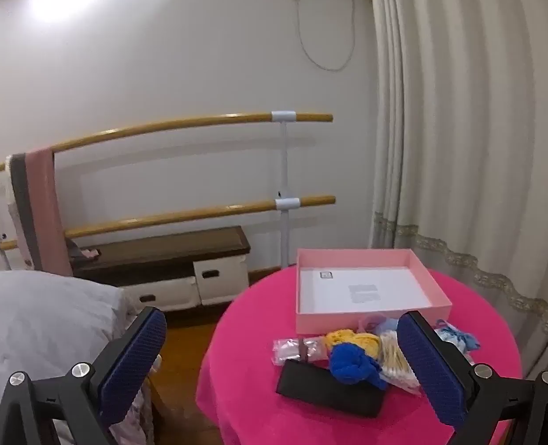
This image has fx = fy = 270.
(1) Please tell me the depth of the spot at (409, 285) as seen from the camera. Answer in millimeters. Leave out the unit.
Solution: 569
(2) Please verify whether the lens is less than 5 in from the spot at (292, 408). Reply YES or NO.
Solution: NO
